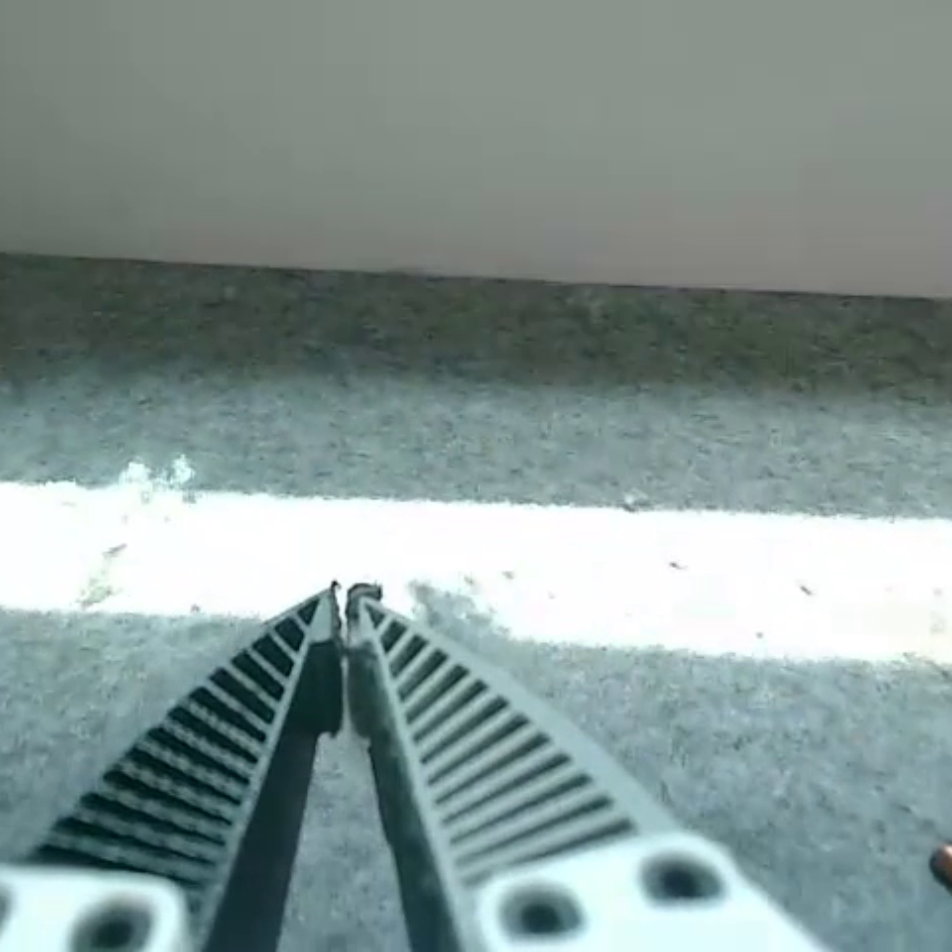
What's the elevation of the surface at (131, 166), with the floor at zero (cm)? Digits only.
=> 4.7
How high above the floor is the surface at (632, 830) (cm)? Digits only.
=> 13.4
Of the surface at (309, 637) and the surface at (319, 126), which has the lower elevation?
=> surface at (319, 126)
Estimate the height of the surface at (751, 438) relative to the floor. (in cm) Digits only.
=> 0.0
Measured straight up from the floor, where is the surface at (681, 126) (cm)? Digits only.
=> 8.2
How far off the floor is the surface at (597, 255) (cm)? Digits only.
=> 1.6
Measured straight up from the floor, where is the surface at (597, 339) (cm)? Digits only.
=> 0.0
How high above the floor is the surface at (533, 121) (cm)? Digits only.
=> 8.0
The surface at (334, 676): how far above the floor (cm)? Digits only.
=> 11.1
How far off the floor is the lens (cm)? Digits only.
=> 21.1
